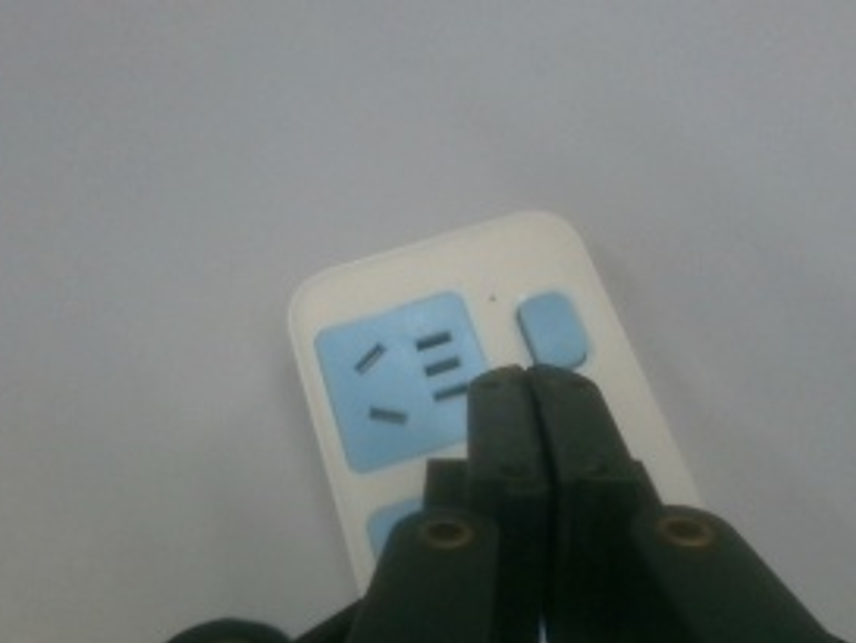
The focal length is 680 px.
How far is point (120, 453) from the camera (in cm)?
17.4
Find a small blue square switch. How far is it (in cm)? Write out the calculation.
Position in the image: (553, 330)
Opposite edges: (529, 343), (581, 321)
Span in the image = sqrt((581 - 529)^2 + (343 - 321)^2) = 56 px
Actual span: about 1.3 cm
Distance from the camera = focal length * actual span / span in the image = 680 * 1.3 / 56 = 15.8 cm
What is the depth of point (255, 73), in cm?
21.7
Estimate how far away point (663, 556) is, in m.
0.067
